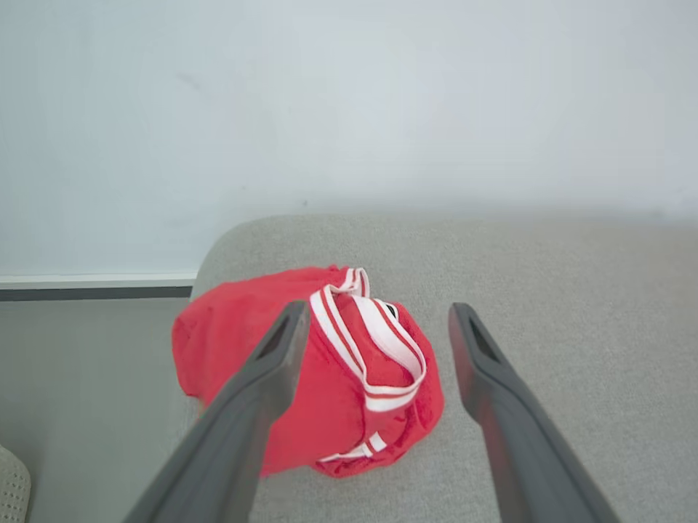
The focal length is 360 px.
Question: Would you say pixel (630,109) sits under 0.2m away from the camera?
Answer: no

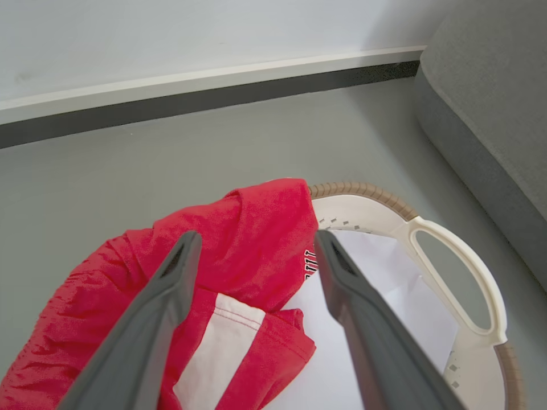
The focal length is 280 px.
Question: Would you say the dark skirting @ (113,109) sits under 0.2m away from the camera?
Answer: no

